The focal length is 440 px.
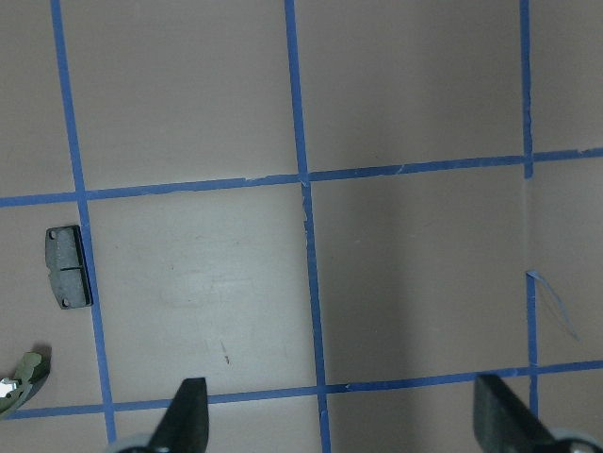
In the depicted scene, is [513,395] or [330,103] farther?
[330,103]

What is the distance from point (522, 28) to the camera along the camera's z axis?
45.5 centimetres

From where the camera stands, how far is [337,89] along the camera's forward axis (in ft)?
1.503

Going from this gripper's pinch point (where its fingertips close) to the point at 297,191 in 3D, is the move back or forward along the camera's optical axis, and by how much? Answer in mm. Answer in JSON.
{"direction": "forward", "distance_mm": 308}

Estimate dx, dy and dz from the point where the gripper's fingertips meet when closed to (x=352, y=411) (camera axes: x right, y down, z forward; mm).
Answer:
(42, 153, 335)

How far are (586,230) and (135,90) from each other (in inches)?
20.07

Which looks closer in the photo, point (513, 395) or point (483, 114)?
point (513, 395)

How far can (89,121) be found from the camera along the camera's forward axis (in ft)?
1.498

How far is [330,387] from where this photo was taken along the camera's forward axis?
0.492 metres

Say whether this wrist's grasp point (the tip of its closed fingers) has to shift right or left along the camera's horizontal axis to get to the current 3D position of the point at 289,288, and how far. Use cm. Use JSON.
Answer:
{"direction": "left", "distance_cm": 2.9}

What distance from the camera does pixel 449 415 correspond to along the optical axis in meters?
0.499

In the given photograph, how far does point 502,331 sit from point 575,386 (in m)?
0.110

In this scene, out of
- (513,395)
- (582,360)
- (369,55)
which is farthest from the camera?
(582,360)

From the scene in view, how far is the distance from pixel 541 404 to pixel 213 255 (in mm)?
411

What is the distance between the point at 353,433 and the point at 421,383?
9.7 centimetres

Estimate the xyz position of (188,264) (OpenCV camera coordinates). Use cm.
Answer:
(-12.7, 4.2, 47.5)

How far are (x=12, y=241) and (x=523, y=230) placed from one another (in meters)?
0.555

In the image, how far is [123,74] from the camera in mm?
452

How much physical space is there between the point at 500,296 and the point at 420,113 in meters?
0.221

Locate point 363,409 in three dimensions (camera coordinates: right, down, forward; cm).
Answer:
(6.5, 20.8, 49.6)

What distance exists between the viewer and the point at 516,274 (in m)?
0.483

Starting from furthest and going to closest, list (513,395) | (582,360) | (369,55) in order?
(582,360)
(369,55)
(513,395)

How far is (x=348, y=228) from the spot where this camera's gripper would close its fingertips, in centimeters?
32.0

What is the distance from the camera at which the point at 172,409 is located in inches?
4.85

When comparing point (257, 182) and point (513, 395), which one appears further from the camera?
point (257, 182)

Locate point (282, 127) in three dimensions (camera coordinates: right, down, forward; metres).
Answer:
(-0.025, -0.103, 0.461)

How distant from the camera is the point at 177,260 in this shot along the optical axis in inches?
18.65
